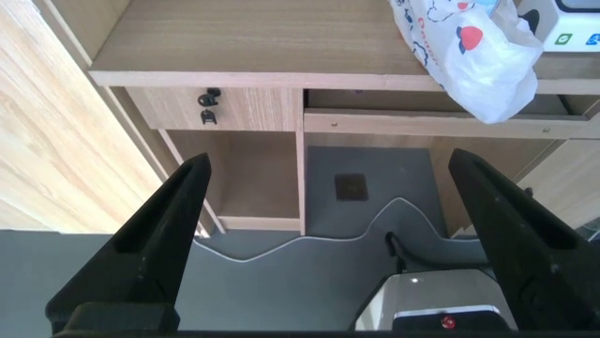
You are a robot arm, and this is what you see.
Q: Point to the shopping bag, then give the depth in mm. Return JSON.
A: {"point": [469, 56], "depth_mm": 353}
